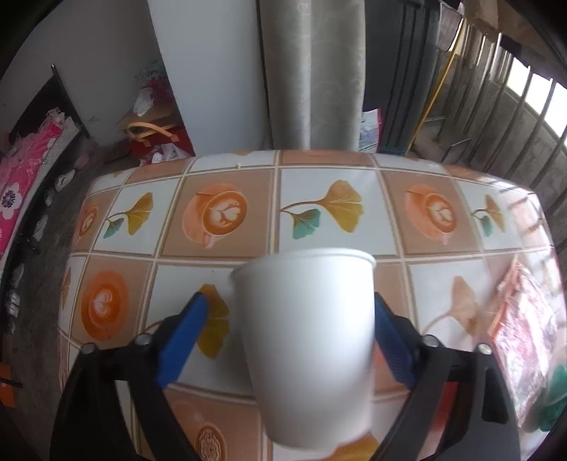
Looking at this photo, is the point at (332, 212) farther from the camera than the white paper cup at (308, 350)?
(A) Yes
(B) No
A
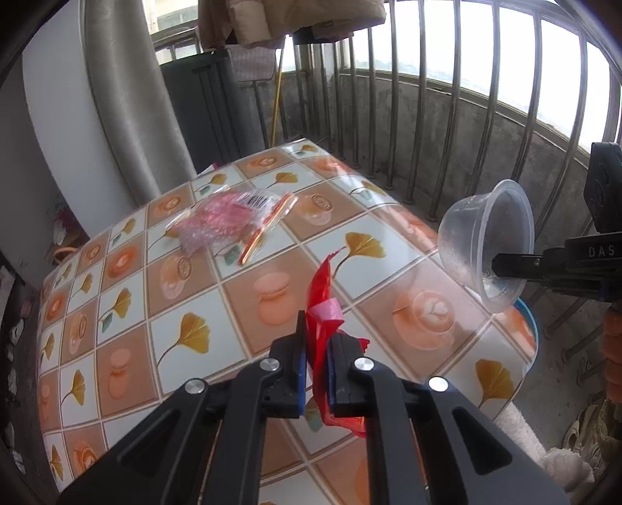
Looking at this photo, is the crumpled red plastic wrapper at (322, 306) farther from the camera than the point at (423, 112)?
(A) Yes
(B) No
B
